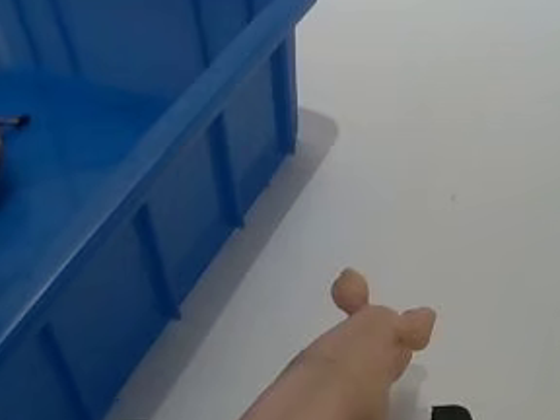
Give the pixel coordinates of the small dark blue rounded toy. I can't answer that: there isn't a small dark blue rounded toy in the photo.
Depth reading at the pig seen at (321, 393)? No need to be exact. 18 centimetres
Give me the depth of the surface at (415, 323). No need to be exact. 20 centimetres
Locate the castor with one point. I don't see the castor anywhere in the frame.
What is the depth value of the surface at (401, 53)? No need to be exact. 37 centimetres
